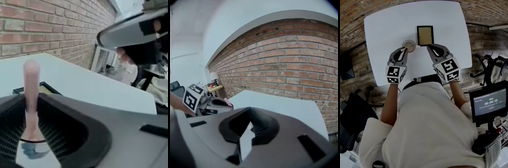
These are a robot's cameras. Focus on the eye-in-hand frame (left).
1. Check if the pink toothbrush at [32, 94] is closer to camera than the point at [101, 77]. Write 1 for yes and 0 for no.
1
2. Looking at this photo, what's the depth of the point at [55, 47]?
30.2 inches
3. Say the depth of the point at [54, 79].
16.6 inches
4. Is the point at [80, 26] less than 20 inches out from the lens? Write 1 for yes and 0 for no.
0
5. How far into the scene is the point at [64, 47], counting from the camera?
35.4 inches
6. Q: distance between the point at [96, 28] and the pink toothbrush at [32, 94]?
63.9 inches
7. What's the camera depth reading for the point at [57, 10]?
24.6 inches
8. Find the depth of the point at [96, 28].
60.3 inches
